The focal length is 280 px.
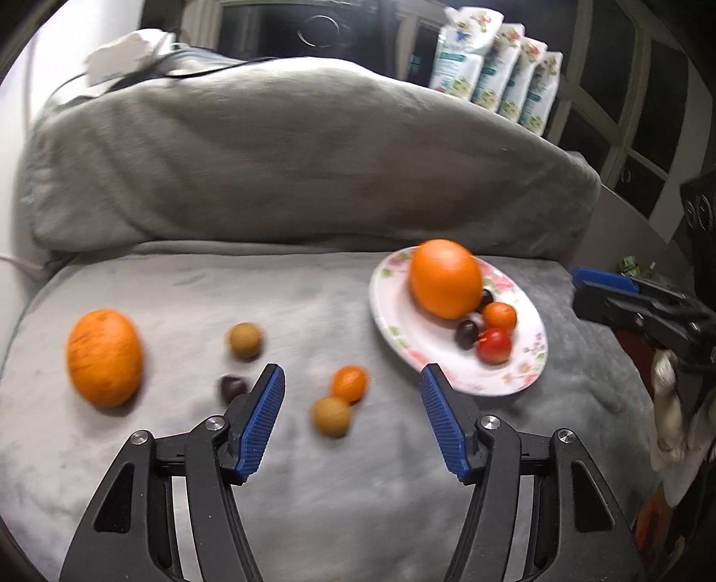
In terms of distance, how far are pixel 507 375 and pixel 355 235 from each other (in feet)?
0.706

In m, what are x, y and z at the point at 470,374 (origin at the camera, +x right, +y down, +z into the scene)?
(0.097, 0.063, 0.205)

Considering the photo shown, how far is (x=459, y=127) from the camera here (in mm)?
230

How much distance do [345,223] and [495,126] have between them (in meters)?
0.208

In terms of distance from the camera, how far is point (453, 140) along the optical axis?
0.781ft

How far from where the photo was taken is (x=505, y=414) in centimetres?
19.0

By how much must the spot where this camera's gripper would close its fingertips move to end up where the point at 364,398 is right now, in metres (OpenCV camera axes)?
(0.009, 0.038, 0.061)

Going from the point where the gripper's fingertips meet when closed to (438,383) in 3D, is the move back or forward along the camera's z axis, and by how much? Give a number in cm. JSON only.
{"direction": "back", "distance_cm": 2.9}

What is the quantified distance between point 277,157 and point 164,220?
14.6 cm

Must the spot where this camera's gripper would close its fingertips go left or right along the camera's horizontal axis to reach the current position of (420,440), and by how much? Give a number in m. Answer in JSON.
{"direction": "right", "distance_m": 0.048}

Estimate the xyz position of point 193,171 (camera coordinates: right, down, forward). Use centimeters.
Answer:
(-15.0, -11.8, 20.7)

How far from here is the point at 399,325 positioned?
0.736ft

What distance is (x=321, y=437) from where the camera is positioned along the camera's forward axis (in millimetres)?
165

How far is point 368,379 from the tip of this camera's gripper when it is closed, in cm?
7.8

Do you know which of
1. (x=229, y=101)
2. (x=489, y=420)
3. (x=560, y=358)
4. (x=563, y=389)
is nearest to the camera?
(x=489, y=420)

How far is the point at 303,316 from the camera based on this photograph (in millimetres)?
235

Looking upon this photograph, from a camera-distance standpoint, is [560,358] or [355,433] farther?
[560,358]

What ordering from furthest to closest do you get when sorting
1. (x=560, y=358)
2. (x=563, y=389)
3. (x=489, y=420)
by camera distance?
(x=560, y=358), (x=563, y=389), (x=489, y=420)

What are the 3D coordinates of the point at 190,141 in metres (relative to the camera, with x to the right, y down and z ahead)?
(-0.146, -0.140, 0.186)

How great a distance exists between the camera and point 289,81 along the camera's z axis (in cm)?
17.6

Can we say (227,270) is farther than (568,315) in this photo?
No

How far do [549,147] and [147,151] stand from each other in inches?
18.66

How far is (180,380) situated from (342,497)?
0.140 metres

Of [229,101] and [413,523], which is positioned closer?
[413,523]

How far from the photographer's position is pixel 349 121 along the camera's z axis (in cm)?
20.6

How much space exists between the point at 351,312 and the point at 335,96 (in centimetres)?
19.5

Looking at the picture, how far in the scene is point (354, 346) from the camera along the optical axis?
0.728 ft
